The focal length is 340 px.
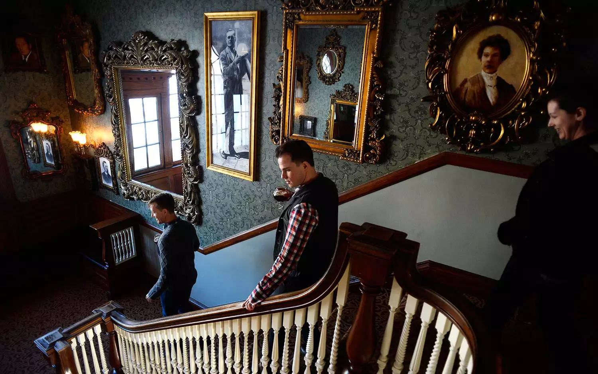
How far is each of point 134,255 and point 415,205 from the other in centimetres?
419

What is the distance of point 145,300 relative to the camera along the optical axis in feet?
15.5

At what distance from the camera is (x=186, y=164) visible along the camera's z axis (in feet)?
12.9

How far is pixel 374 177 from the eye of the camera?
2748 millimetres

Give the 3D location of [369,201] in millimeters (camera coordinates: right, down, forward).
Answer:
(578, 122, 2742)

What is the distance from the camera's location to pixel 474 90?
2195 millimetres

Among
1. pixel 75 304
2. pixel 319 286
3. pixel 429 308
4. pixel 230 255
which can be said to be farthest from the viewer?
pixel 75 304

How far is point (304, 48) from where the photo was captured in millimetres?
2826

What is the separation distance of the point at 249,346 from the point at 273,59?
93.9 inches

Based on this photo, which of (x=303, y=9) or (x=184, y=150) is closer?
(x=303, y=9)

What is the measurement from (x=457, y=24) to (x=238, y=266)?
3075 mm

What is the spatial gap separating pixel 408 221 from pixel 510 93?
109 cm

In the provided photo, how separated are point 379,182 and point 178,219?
65.0 inches

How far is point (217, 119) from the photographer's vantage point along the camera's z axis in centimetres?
358

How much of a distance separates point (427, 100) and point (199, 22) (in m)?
2.43

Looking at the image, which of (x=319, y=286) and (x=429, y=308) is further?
(x=319, y=286)

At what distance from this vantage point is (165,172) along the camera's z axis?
204 inches

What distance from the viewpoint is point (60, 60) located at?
500 centimetres

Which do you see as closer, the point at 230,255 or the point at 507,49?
the point at 507,49

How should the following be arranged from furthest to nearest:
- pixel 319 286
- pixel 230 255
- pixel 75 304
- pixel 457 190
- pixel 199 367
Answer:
1. pixel 75 304
2. pixel 230 255
3. pixel 457 190
4. pixel 199 367
5. pixel 319 286

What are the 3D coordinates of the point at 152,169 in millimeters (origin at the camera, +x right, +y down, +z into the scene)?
(-2203, -266, 5035)

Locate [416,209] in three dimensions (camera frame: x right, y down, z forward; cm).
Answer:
(89, 17, 254)

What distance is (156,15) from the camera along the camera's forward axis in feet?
12.2
